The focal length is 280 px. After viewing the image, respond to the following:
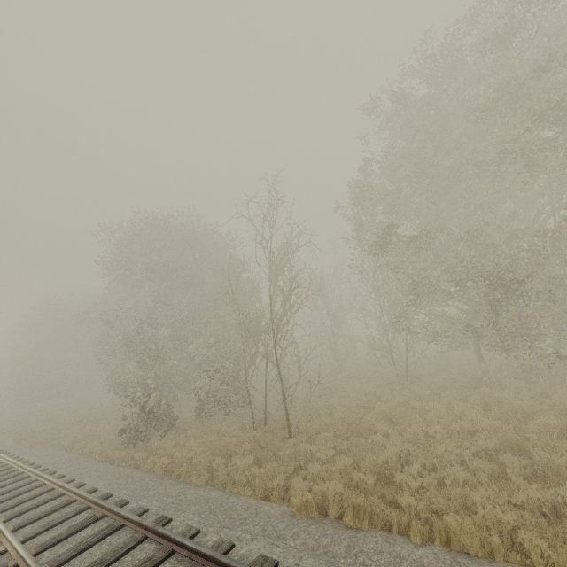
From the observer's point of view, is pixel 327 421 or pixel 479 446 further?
pixel 327 421

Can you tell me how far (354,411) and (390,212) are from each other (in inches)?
380

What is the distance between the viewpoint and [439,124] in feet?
43.2

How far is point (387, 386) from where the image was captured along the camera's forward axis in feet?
48.9

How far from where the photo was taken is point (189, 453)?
36.2ft

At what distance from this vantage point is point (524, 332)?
11.3 metres

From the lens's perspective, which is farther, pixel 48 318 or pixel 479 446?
pixel 48 318

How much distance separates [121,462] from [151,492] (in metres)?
4.38

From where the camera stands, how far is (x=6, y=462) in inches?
526

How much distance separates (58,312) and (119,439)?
1303 inches

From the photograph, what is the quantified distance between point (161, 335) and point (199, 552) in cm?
1770

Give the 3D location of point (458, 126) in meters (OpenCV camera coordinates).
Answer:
(8.34, -7.49, 13.51)

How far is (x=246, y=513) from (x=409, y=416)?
6.41m

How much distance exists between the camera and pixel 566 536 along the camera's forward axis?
13.6 ft

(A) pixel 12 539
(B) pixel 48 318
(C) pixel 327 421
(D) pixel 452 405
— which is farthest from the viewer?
(B) pixel 48 318

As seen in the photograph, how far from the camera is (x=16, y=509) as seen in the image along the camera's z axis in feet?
26.7

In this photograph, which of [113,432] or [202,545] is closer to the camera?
[202,545]

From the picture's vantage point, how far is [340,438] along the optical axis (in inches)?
390

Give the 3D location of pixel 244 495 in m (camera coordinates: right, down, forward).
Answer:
(-1.03, 5.53, 7.39)

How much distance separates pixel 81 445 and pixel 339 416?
1382 cm

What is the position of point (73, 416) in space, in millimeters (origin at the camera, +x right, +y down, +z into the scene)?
(-19366, 12324, 26203)

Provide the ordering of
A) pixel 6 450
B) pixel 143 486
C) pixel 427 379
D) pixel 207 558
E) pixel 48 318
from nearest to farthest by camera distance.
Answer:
pixel 207 558 < pixel 143 486 < pixel 427 379 < pixel 6 450 < pixel 48 318

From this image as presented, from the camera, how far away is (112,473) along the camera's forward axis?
32.4 ft
